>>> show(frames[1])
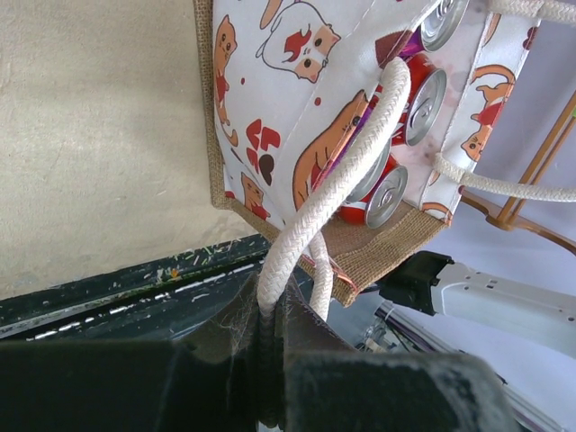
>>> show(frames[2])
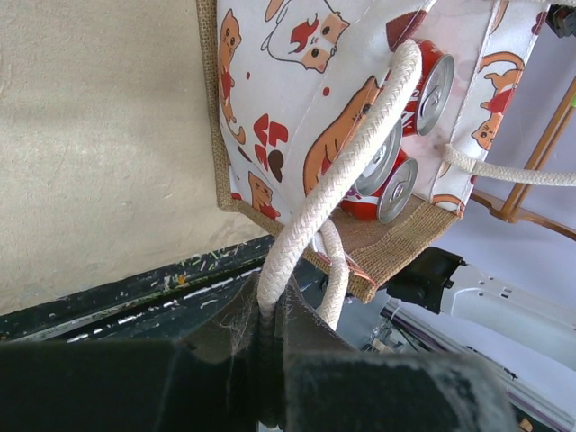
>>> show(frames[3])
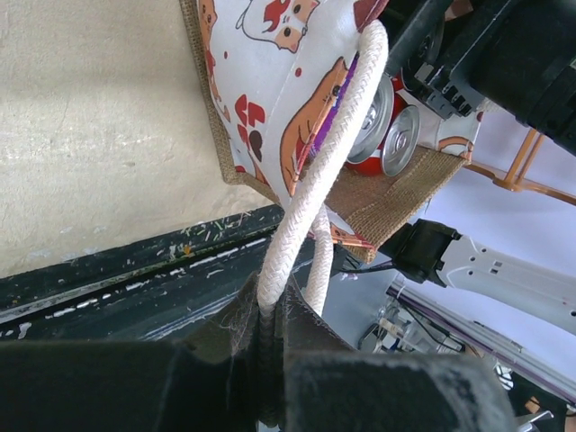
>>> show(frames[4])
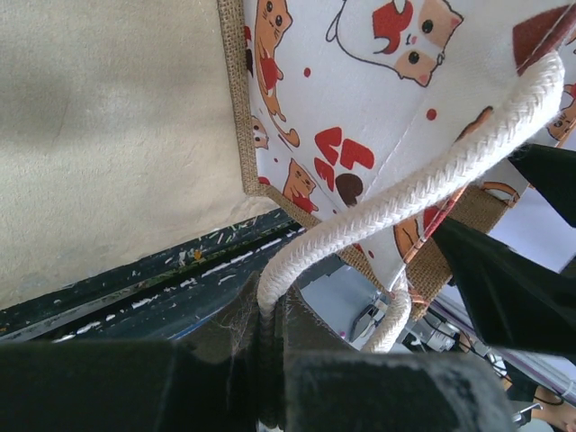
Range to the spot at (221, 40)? The distance between the camera and the spot at (221, 40) comes out to 18.3 centimetres.
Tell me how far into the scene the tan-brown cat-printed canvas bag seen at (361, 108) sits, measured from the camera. From the lens, the tan-brown cat-printed canvas bag seen at (361, 108) is about 12.3 centimetres away.
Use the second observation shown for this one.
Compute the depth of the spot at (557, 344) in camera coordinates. The camera is separated from the spot at (557, 344) by 39.3 centimetres.
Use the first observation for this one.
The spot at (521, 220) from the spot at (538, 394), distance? The direct distance between the spot at (521, 220) and the spot at (538, 394) works out to 37.1 centimetres.
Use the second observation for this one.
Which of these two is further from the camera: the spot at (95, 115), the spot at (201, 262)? In terms of distance to the camera, between the spot at (95, 115) and the spot at (201, 262) the larger belongs to the spot at (201, 262).
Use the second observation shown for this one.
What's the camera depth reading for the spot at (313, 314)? From the lens, the spot at (313, 314) is about 9.5 centimetres away.
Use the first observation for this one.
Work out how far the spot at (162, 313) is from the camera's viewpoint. Seen from the camera, the spot at (162, 313) lies at a depth of 32.7 centimetres.
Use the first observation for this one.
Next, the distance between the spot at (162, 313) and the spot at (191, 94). From the spot at (162, 313) to the spot at (191, 94) it is 20.2 centimetres.
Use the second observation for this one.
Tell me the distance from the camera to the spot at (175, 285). The distance between the lens and the spot at (175, 285) is 31.5 centimetres.
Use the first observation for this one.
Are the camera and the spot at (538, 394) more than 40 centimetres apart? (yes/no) Yes.
